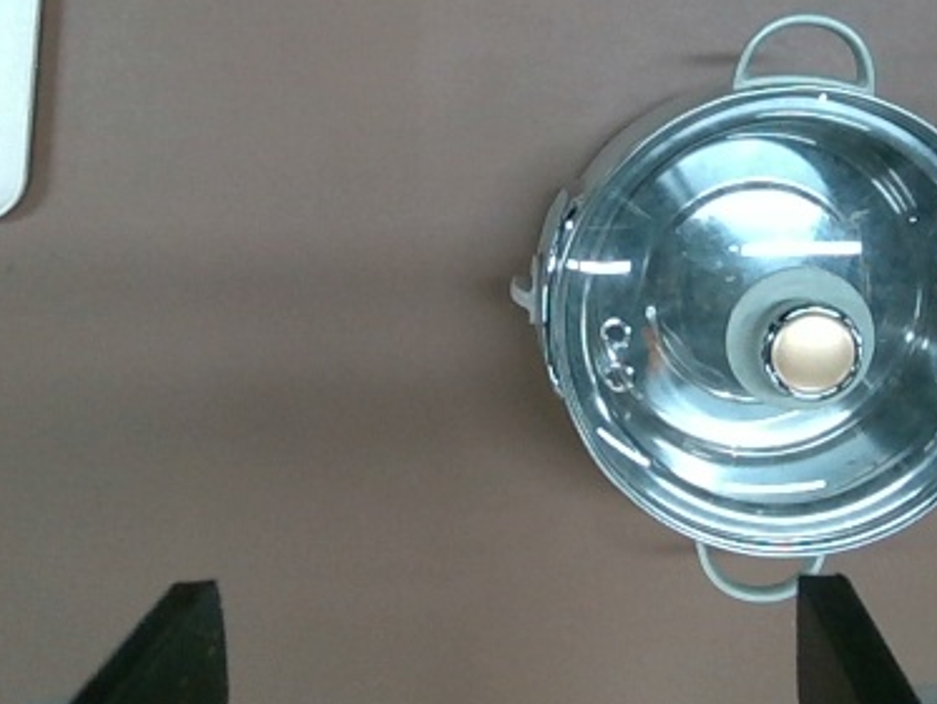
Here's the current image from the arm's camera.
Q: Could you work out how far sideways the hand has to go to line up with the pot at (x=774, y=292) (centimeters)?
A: For the pot at (x=774, y=292): 10.6cm right.
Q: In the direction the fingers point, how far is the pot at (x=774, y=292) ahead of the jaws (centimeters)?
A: That'd be 29.1cm.
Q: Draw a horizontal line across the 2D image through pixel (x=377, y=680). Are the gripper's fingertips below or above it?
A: In the 2D image, the gripper's fingertips are above pixel (x=377, y=680).
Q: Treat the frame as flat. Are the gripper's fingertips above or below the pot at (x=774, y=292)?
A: In the frame, the gripper's fingertips are below the pot at (x=774, y=292).
